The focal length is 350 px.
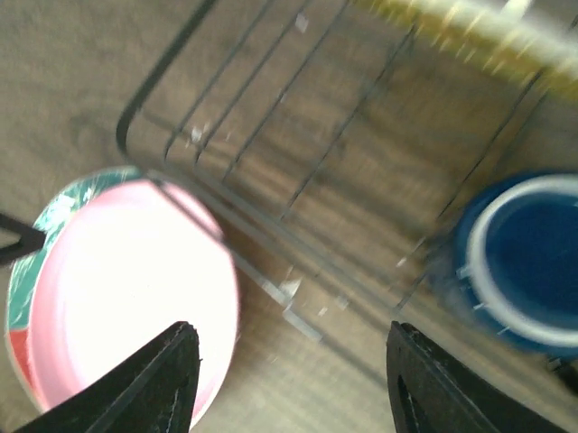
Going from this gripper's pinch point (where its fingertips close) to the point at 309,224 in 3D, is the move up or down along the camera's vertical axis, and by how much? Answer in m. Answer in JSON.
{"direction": "up", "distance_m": 0.028}

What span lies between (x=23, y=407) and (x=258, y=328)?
24.3 centimetres

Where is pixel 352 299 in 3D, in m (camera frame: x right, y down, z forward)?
(0.049, 0.063, 0.265)

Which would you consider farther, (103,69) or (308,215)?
(103,69)

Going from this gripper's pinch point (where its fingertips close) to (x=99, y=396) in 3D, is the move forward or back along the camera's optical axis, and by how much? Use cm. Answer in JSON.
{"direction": "back", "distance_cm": 3.8}

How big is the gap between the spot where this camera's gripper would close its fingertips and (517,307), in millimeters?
107

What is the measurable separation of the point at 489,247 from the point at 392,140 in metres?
0.144

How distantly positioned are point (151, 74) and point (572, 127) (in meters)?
0.357

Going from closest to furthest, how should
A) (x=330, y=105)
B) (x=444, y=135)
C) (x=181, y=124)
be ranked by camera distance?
(x=444, y=135) → (x=330, y=105) → (x=181, y=124)

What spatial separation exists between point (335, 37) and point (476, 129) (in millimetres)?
141

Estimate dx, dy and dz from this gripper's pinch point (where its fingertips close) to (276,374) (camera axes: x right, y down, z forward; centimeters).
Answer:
(-1.0, 8.8, 17.5)

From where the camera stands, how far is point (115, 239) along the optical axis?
29.9cm

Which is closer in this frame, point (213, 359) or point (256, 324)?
point (213, 359)

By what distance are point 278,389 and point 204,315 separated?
81mm

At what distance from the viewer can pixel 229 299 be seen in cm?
24.9

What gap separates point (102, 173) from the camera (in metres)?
0.311

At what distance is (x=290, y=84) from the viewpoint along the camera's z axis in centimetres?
30.6

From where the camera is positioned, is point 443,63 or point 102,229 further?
point 102,229

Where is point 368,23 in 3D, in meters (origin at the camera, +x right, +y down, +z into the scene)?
(0.069, -0.165, 0.299)

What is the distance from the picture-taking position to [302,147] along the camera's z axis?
0.968 feet

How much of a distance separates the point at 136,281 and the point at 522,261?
266 mm

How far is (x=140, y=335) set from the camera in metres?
0.278

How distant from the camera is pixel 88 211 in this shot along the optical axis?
29.8cm

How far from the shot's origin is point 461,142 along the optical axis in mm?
264

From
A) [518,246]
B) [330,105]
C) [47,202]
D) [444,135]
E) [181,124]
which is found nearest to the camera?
[518,246]

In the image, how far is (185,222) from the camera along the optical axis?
27.2 cm

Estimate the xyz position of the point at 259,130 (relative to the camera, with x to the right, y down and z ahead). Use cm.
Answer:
(-2.4, -7.5, 30.8)
